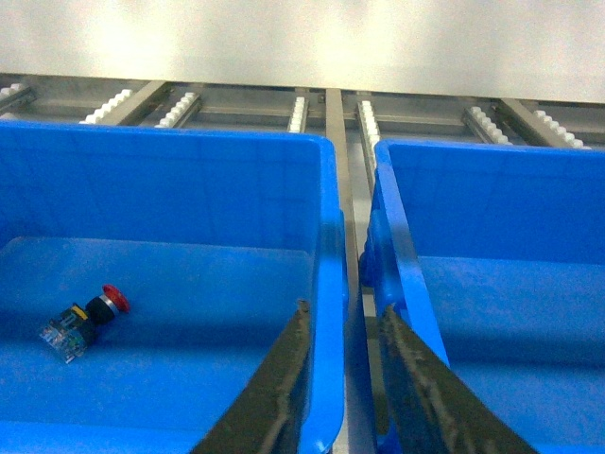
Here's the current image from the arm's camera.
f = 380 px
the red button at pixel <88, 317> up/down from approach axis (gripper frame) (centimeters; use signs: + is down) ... 18
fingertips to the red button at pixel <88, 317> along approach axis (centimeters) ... 20
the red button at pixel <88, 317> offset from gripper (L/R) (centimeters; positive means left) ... 23
